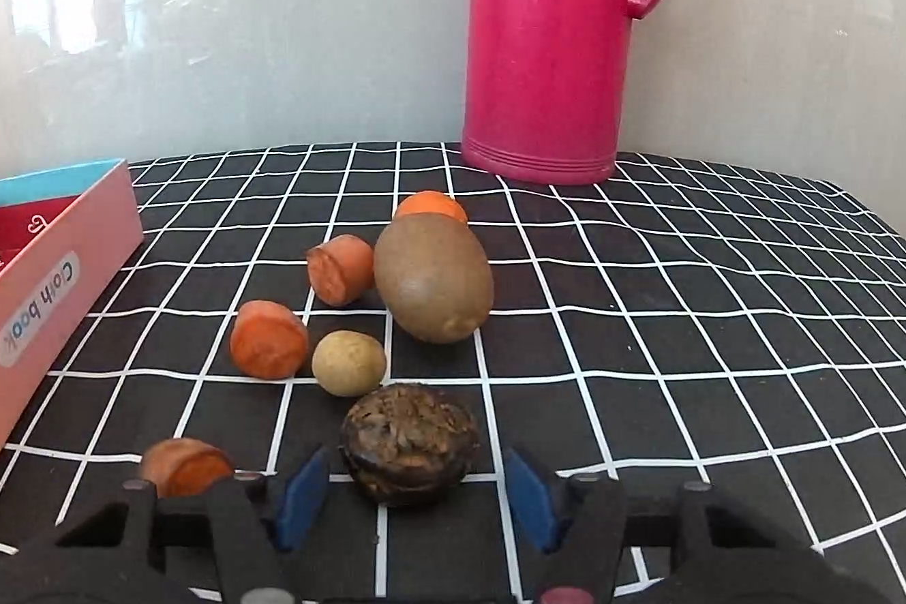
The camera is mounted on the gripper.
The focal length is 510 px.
Find the box and give the pixel.
Answer:
(56, 310)
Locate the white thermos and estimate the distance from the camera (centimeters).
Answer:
No white thermos in view
Please report the distance between the lens and the dark wrinkled fruit at (409, 443). Give it in centimeters. Number only.
Answer:
12.9
At which pixel can you see a brown kiwi, and how far away, in centimeters?
Answer:
(433, 279), 19.4 cm
Where in the image can you see the small beige round fruit?
Answer:
(350, 363)
